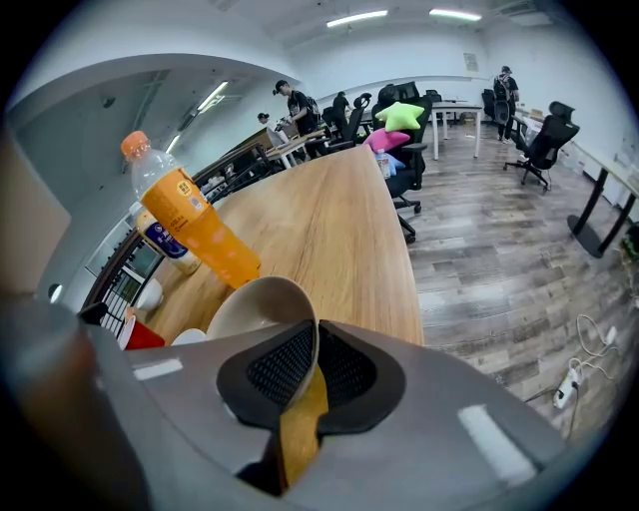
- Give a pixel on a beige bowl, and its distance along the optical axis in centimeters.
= (x=263, y=305), 14 centimeters
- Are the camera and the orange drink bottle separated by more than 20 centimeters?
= nope
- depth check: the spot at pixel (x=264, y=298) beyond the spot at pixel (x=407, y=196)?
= nope
